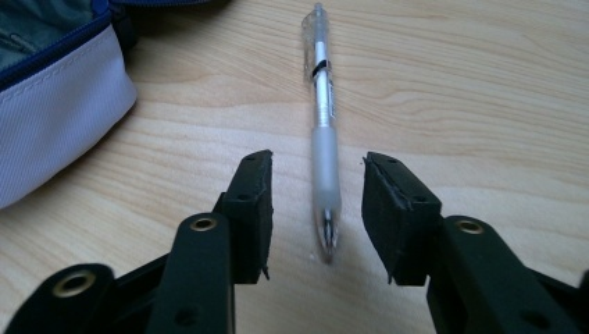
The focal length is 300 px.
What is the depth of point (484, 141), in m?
0.144
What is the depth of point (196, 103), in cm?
15.8
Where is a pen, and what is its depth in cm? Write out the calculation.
Position in the image: (320, 132)
Opposite edges: (312, 133), (335, 132)
Apparent size = sqrt((335 - 312)**2 + (133 - 132)**2) = 23 px
Real size ~ 1.1 cm
Distance = focal length * real size / apparent size = 300 * 1.1 / 23 = 14.3 cm
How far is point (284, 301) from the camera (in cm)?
11.2
